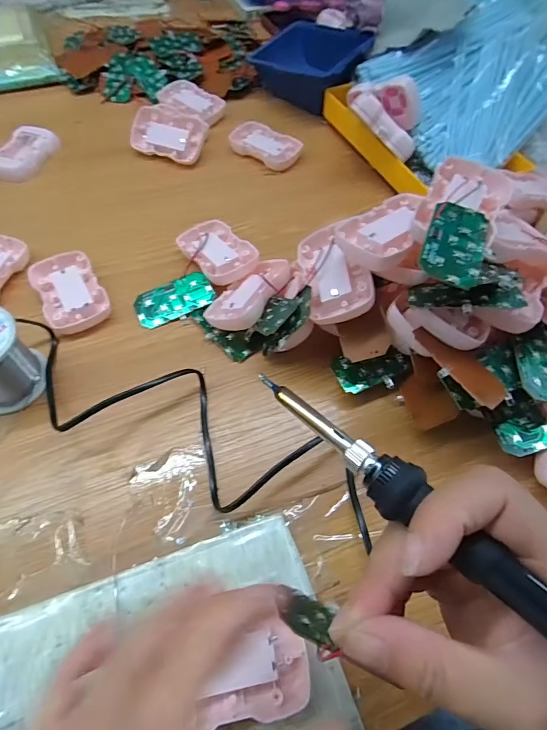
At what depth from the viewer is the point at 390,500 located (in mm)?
152

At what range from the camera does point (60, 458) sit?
1.021ft

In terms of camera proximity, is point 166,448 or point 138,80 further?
point 138,80

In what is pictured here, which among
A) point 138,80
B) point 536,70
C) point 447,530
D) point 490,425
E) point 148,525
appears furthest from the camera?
point 138,80

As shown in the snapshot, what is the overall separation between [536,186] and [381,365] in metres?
0.307

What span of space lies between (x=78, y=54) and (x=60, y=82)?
0.077 meters

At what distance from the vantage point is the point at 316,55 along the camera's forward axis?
0.603 m

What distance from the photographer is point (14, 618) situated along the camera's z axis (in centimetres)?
25.2

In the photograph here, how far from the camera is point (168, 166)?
1.641 feet

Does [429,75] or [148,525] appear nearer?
[148,525]

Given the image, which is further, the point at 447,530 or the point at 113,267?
the point at 113,267

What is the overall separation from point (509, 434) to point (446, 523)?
0.221m

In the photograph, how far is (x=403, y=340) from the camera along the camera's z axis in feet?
1.012

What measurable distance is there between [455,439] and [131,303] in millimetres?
310

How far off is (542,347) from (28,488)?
0.400 meters

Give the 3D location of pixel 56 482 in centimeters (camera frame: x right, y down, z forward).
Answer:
(-16.1, 8.8, 30.2)

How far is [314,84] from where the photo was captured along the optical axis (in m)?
0.544

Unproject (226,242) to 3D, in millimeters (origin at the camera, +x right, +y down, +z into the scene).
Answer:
(-48, -125, 413)

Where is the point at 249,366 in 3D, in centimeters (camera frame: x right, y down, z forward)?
(-2.1, 0.1, 36.2)

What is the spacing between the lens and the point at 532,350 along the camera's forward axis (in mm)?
306

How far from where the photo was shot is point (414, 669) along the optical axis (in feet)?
0.419

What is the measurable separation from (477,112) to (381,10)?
20.5cm

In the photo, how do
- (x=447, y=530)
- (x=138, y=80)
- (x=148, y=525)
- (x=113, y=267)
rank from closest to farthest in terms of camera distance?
(x=447, y=530) → (x=148, y=525) → (x=113, y=267) → (x=138, y=80)
